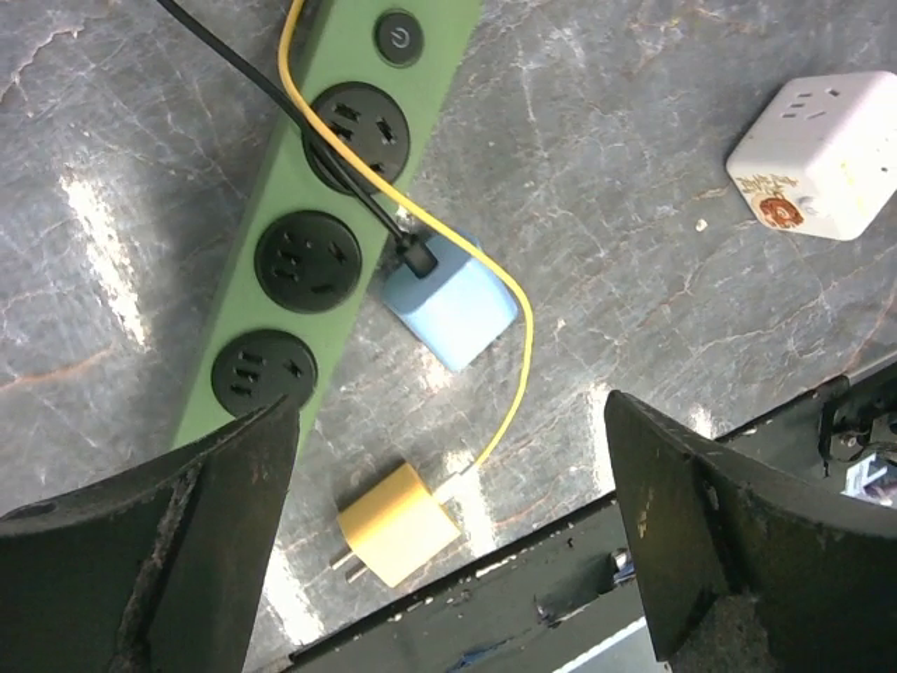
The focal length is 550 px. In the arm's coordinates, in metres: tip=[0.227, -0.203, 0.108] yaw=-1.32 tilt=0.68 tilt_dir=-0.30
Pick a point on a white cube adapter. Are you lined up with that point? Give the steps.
White cube adapter: pixel (815, 167)
Spot straight below the gripper: (361, 315)
Gap right in the image: about 0.196 m
Gap up in the image: about 0.061 m
Image right, in the arm's axes = (cos(yaw), sin(yaw)) = (cos(-1.32), sin(-1.32)) = (0.248, -0.969)
Image up, in the arm's axes = (-sin(yaw), cos(yaw)) = (0.969, 0.248)
Move = gap right * image right + gap up * image up = 0.196 * (0.248, -0.969) + 0.061 * (0.969, 0.248) = (0.108, -0.175) m
Goal = tip + move = (0.227, -0.203) + (0.108, -0.175) = (0.335, -0.378) m
Length of the move = sqrt(0.108^2 + (-0.175)^2) = 0.206 m
Lined up (within 0.02 m)? 0.206 >= 0.02, so no
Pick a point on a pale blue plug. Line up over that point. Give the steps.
Pale blue plug: pixel (456, 309)
Spot straight below the gripper: (361, 315)
Gap right in the image: about 0.029 m
Gap up in the image: about 0.009 m
Image right, in the arm's axes = (cos(yaw), sin(yaw)) = (cos(-1.32), sin(-1.32)) = (0.248, -0.969)
Image up, in the arm's axes = (-sin(yaw), cos(yaw)) = (0.969, 0.248)
Move = gap right * image right + gap up * image up = 0.029 * (0.248, -0.969) + 0.009 * (0.969, 0.248) = (0.016, -0.026) m
Goal = tip + move = (0.227, -0.203) + (0.016, -0.026) = (0.243, -0.229) m
Length of the move = sqrt(0.016^2 + (-0.026)^2) = 0.031 m
Lined up before the move (within 0.02 m)? 0.031 >= 0.02, so no
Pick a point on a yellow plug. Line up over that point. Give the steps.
Yellow plug: pixel (397, 526)
Spot straight below the gripper: (361, 315)
Gap right in the image: about 0.004 m
Gap up in the image: about -0.092 m
Image right, in the arm's axes = (cos(yaw), sin(yaw)) = (cos(-1.32), sin(-1.32)) = (0.248, -0.969)
Image up, in the arm's axes = (-sin(yaw), cos(yaw)) = (0.969, 0.248)
Move = gap right * image right + gap up * image up = 0.004 * (0.248, -0.969) + (-0.092) * (0.969, 0.248) = (-0.088, -0.027) m
Goal = tip + move = (0.227, -0.203) + (-0.088, -0.027) = (0.139, -0.230) m
Length of the move = sqrt((-0.088)^2 + (-0.027)^2) = 0.092 m
Lined up before the move (within 0.02 m)? 0.092 >= 0.02, so no
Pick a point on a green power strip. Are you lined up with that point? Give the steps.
Green power strip: pixel (341, 52)
Spot straight below the gripper: (361, 315)
Gap right in the image: about -0.010 m
Gap up in the image: about 0.098 m
Image right, in the arm's axes = (cos(yaw), sin(yaw)) = (cos(-1.32), sin(-1.32)) = (0.248, -0.969)
Image up, in the arm's axes = (-sin(yaw), cos(yaw)) = (0.969, 0.248)
Move = gap right * image right + gap up * image up = -0.010 * (0.248, -0.969) + 0.098 * (0.969, 0.248) = (0.092, 0.034) m
Goal = tip + move = (0.227, -0.203) + (0.092, 0.034) = (0.319, -0.169) m
Length of the move = sqrt(0.092^2 + 0.034^2) = 0.098 m
Lined up (within 0.02 m)? 0.098 >= 0.02, so no
